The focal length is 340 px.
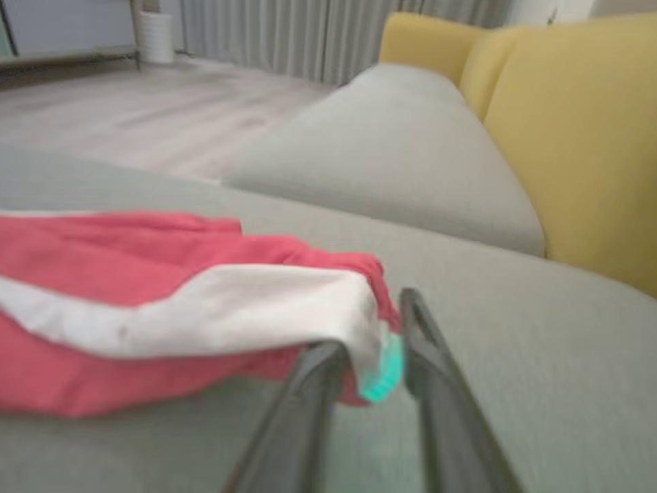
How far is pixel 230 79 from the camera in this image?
2.94 metres

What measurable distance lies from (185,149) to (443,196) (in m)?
1.30

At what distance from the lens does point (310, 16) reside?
3.25 m

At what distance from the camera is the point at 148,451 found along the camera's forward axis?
0.493ft

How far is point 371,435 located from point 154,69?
131.16 inches

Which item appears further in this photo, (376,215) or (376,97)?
(376,97)

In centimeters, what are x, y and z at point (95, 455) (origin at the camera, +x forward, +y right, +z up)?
(14.8, -10.1, -9.0)

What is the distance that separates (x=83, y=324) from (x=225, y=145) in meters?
1.58

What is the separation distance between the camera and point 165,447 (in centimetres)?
15.2

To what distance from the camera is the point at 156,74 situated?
106.01 inches

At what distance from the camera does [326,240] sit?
318 mm

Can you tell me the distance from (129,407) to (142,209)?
20.4 centimetres

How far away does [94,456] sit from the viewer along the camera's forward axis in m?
0.15

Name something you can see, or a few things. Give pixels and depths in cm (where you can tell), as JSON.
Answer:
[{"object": "garment", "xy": [139, 309]}, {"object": "yellow backrest", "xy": [651, 137], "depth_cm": 37.4}]

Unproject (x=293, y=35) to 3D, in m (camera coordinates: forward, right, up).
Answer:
(3.361, -0.318, 1.973)

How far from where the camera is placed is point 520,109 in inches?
35.51

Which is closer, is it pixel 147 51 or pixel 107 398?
pixel 107 398

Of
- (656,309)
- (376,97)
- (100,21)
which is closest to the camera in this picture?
(656,309)
